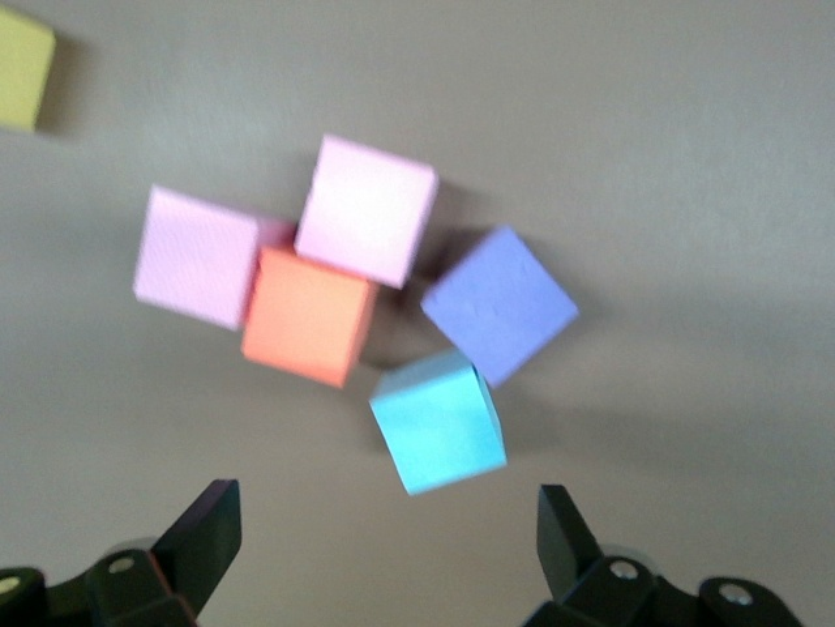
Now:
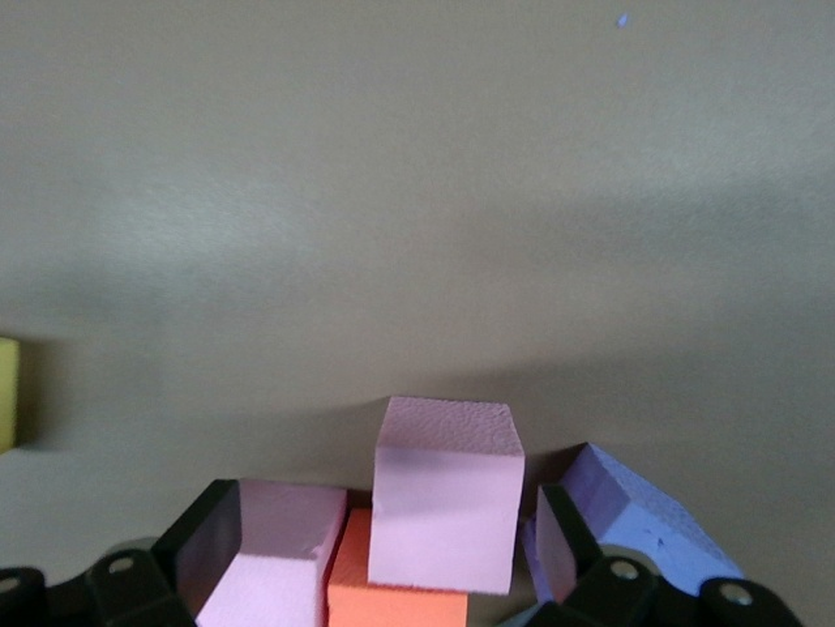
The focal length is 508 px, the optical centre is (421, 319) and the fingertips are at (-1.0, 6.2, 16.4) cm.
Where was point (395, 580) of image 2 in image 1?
[316, 254]
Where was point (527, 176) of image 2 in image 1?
out of view
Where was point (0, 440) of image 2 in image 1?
[25, 117]
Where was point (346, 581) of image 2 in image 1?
[277, 248]
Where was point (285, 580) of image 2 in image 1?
[230, 229]
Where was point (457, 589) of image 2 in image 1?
[361, 273]
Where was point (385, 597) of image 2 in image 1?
[305, 269]
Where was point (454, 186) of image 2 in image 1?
out of view
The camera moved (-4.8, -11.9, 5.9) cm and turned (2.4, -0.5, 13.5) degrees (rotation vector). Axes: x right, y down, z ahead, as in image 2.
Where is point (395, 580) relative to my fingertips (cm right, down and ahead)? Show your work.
Same point in image 1: (316, 254)
Lens distortion: small
With the camera's turn undone = (316, 254) rotated by (-2.4, 0.5, -13.5) degrees = (311, 301)
Disparity in y = 301 - 580 = -279 px
Pixels from centre = 301 - 319 = -18 px
Depth = (focal length * move down - pixels from centre * move ahead) / disparity = (508 * (-11.9) - (-18) * 5.9) / (-279) = (-6045.2 - (-106.2)) / (-279) = -5939 / (-279) = 21.3 cm
Right of the camera ~ -1.1 cm
Down from the camera ~ 11.1 cm
From the fingertips = (right, down, depth) - fingertips = (-1.1, 11.1, 21.3) - (-1.0, 6.2, 16.4) = (-0.1, 4.9, 4.9) cm
Between the fingers? no
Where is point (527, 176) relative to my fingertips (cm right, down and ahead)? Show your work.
Same point in image 1: out of view, so can't triangulate
Depth ~ 23.8 cm
Right of the camera = (x - centre x) * depth / focal length = (527 - 421) * 23.8 / 508 = 5.0 cm
Down from the camera = (y - centre y) * depth / focal length = (176 - 319) * 23.8 / 508 = -6.7 cm
From the fingertips = (right, down, depth) - fingertips = (5.0, -6.7, 23.8) - (-1.0, 6.2, 16.4) = (6.0, -12.9, 7.4) cm
Between the fingers? no
